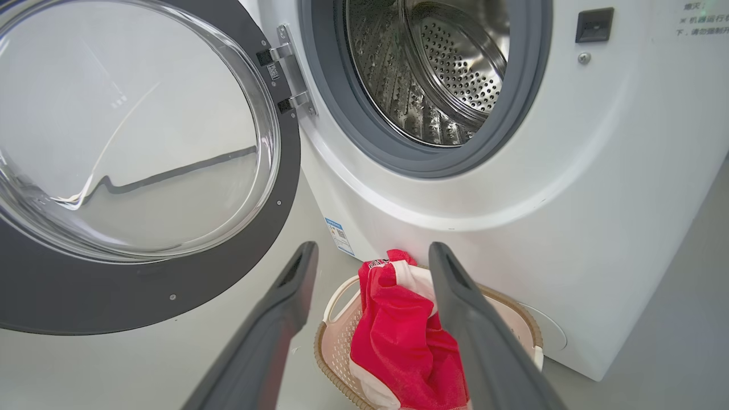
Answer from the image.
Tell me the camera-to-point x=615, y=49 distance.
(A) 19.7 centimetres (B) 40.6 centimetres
(A)
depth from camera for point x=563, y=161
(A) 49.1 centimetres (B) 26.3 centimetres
(B)
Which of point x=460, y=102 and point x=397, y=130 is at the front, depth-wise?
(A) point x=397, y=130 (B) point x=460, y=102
(A)
